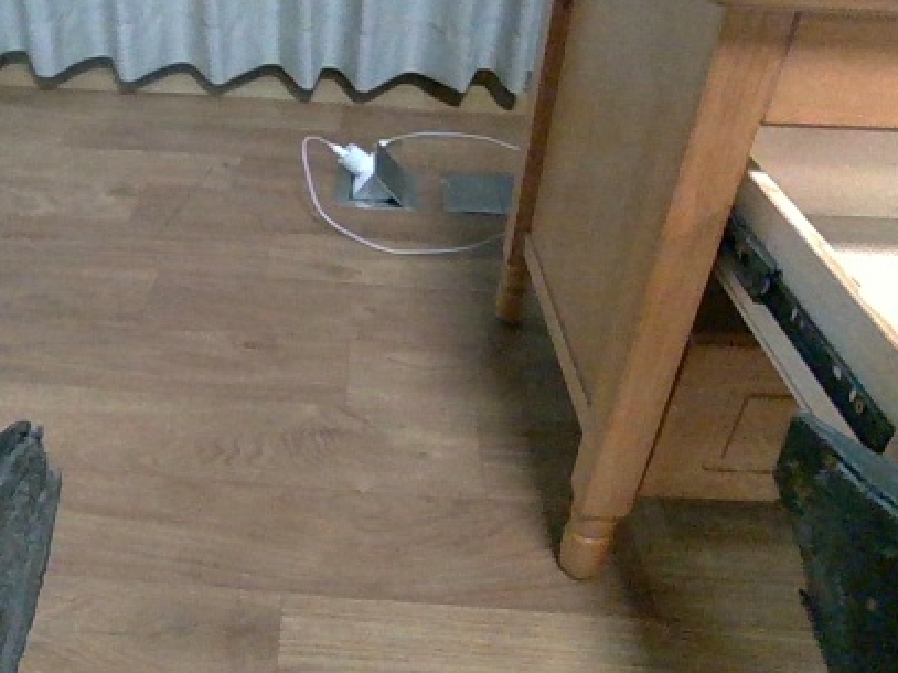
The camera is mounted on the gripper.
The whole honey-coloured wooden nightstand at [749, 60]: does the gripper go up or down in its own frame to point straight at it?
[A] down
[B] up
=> A
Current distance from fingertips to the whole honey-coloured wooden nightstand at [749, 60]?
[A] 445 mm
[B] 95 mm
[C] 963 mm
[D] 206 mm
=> A
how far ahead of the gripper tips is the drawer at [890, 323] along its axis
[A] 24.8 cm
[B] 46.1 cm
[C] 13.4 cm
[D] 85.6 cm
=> A
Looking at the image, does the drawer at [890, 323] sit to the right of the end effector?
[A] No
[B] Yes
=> B
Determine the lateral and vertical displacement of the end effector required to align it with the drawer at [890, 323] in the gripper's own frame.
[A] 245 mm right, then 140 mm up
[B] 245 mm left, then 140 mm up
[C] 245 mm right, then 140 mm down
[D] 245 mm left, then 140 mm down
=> C
